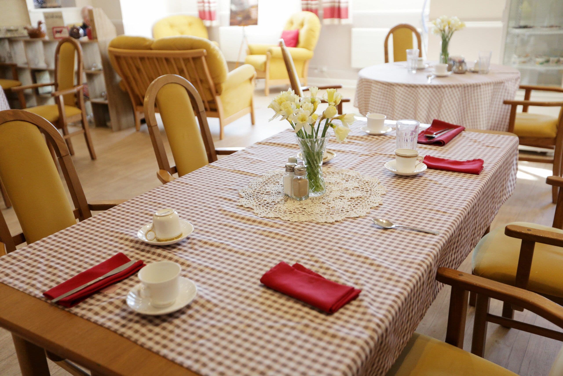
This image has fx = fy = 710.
Farther one, the white saucer at (155, 311) or the crochet lace doily? Answer in a sentence.
The crochet lace doily sits farther back.
Which of these two is further from the camera: the red cloth napkin at (308, 286), the daffodil bouquet at (313, 128)? Tell me briefly.
The daffodil bouquet, by depth.
Determine whether the silver spoon is positioned at a distance of less than 1.2 m from the camera.
nope
I need to know if the knife on napkin at (95, 280) is closer than 1 m to the camera.
nope
Checking: how far is the point at (397, 264) from my camera right now? Tell me briefly.
Estimated at 1.64 m.
Next, the distance between the crochet lace doily at (319, 208) and the daffodil bouquet at (313, 128). Tell me briefly.
0.23 m or so.
What's farther from the viewpoint: the point at (488, 246) or the point at (259, 220)? Answer in a sentence.
The more distant is the point at (488, 246).
